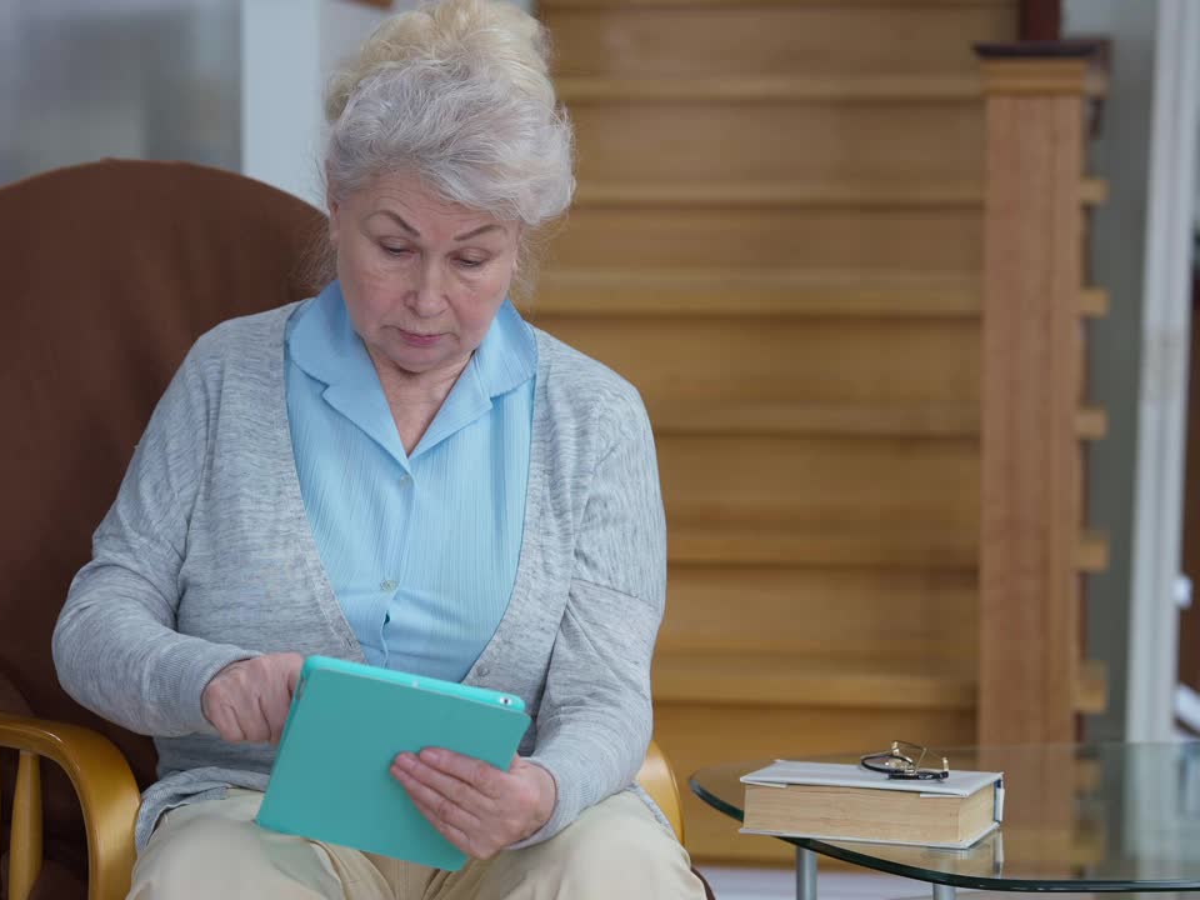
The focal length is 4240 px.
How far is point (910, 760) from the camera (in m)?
4.55
